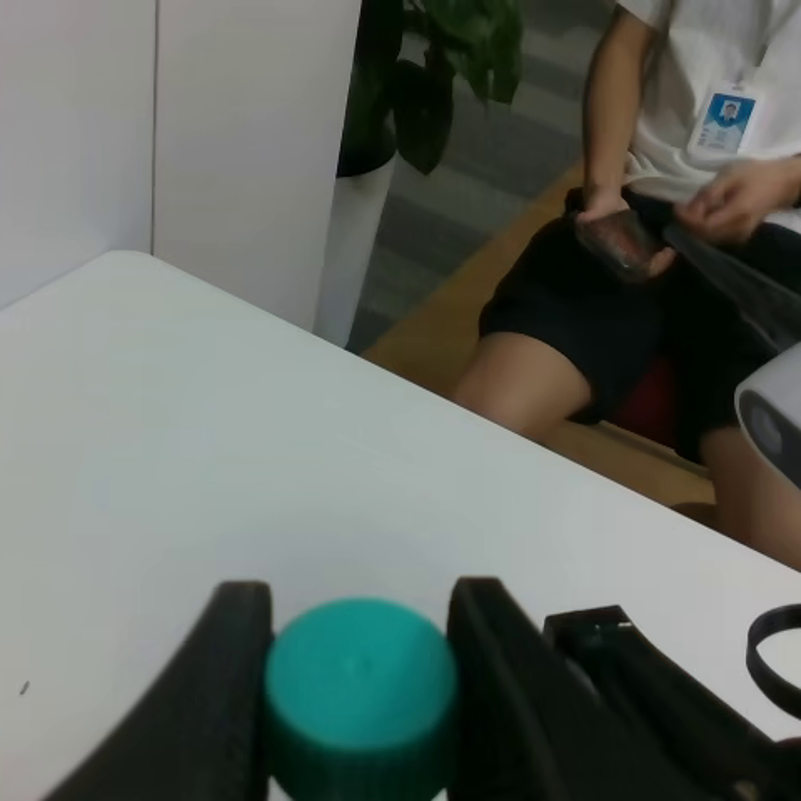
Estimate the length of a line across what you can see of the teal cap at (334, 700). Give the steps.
Physical size ≈ 1.9 cm
Edge pixels: (266, 700), (456, 700)
Size in the image = 456 - 266 = 190 px
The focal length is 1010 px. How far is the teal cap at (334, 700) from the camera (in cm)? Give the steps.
Distance from the camera = focal length * physical size / size in the image = 1010 * 1.9 / 190 = 10.1 cm
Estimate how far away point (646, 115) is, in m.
1.143
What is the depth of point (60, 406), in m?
0.620
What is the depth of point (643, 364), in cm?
109.8
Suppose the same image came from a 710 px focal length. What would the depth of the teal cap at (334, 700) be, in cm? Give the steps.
Distance from the camera = focal length * physical size / size in the image = 710 * 1.9 / 190 = 7.1 cm
